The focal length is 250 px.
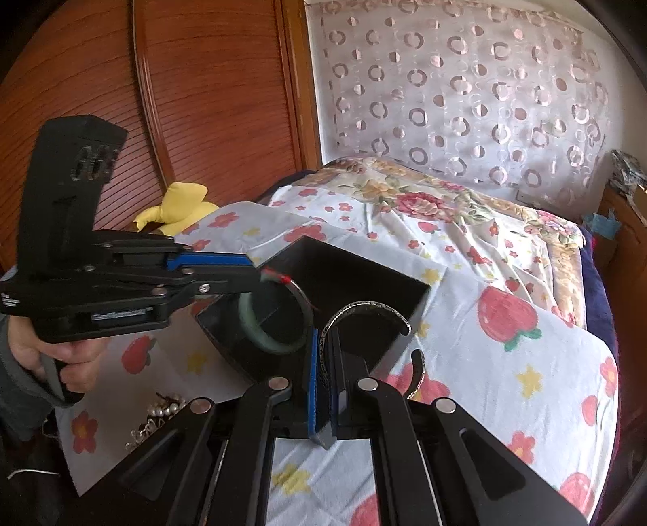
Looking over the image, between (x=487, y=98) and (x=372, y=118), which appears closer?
(x=487, y=98)

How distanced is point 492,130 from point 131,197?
6.759ft

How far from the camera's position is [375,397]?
0.235ft

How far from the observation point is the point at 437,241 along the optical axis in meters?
0.732

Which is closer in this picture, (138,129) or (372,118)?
(138,129)

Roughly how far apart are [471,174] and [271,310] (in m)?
1.916

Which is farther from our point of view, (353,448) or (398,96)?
(398,96)

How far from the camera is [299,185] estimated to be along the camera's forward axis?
1.065 m

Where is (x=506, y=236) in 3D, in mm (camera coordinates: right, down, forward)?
(670, -133, 722)

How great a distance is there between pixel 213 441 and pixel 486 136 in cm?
198.2

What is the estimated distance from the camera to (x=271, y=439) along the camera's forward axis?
60 mm

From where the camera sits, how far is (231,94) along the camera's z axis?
0.762 m

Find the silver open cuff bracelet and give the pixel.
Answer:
(366, 310)

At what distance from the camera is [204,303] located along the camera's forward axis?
0.259 m

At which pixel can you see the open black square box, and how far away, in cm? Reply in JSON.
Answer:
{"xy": [356, 279], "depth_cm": 20.2}

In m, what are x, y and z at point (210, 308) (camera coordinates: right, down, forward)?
(-0.086, 0.027, 0.176)

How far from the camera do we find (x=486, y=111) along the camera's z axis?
45.57 inches

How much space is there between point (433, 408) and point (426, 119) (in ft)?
6.464

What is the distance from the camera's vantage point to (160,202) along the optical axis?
741 millimetres
